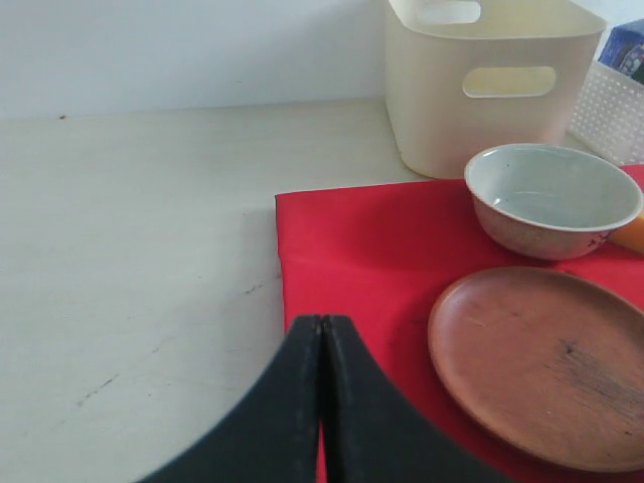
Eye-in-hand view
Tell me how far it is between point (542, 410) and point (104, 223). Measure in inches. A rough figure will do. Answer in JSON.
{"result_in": 15}
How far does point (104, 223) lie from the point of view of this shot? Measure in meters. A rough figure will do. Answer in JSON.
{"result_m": 0.45}
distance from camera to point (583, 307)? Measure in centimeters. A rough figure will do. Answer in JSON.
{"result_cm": 33}
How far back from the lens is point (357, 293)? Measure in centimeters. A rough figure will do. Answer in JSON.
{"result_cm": 36}
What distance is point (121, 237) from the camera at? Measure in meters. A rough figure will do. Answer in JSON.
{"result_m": 0.43}
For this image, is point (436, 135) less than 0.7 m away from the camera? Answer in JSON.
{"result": true}
